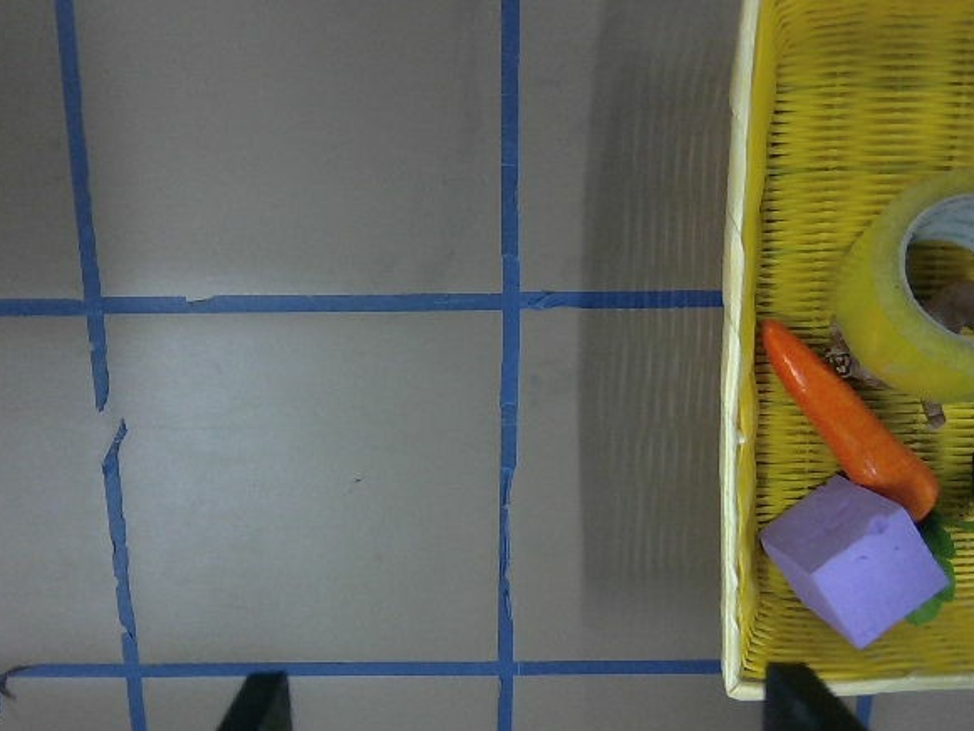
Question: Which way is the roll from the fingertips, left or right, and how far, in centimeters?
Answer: right by 20.5

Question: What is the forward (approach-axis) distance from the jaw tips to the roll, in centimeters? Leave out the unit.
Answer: 22.2

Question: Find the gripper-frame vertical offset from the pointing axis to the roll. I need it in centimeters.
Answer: up by 5.7

